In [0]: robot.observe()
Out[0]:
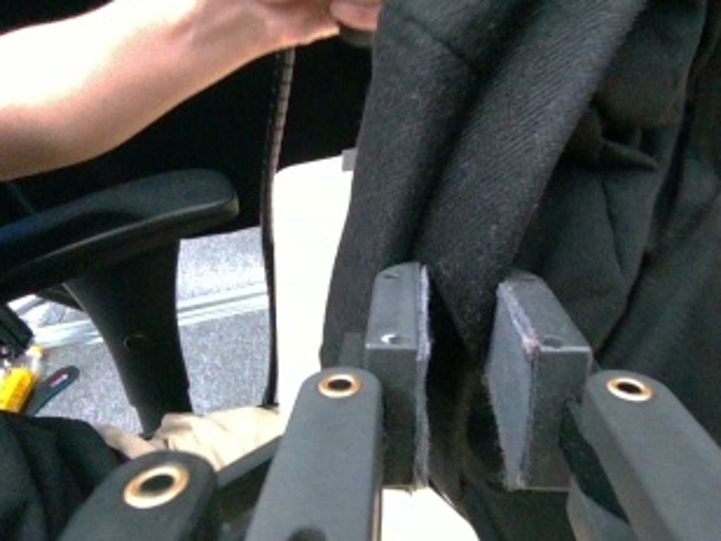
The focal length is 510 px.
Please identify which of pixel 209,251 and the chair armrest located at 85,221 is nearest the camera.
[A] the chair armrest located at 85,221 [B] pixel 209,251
[A] the chair armrest located at 85,221
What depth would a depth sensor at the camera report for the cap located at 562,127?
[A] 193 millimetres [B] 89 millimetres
[B] 89 millimetres
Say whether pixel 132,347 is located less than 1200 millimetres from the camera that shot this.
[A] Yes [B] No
[A] Yes
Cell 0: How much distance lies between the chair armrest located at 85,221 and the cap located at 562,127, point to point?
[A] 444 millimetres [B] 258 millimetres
[A] 444 millimetres
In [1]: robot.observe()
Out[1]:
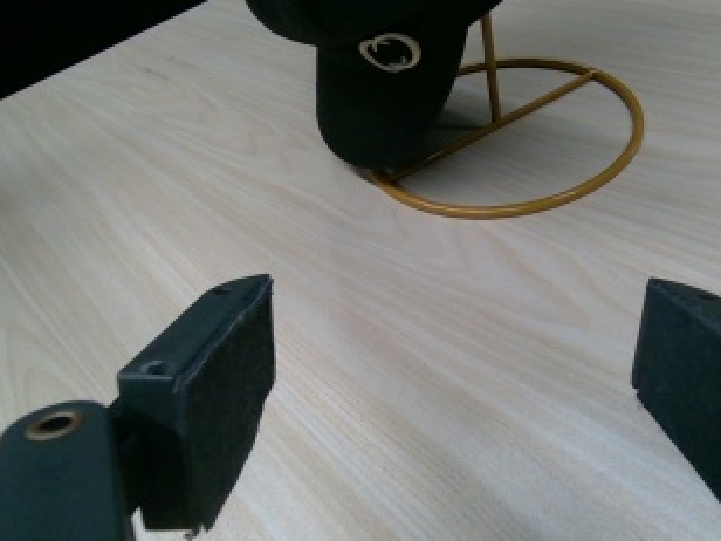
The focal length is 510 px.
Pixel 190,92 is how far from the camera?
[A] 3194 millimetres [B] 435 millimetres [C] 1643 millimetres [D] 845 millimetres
[B] 435 millimetres
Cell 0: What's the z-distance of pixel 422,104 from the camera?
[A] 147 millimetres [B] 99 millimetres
[B] 99 millimetres
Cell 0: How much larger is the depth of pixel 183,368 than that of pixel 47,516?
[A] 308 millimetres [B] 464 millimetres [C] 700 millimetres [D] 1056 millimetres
[A] 308 millimetres
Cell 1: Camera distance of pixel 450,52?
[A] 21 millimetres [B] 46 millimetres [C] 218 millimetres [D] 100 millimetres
[C] 218 millimetres
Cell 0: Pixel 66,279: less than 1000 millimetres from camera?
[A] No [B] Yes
[B] Yes
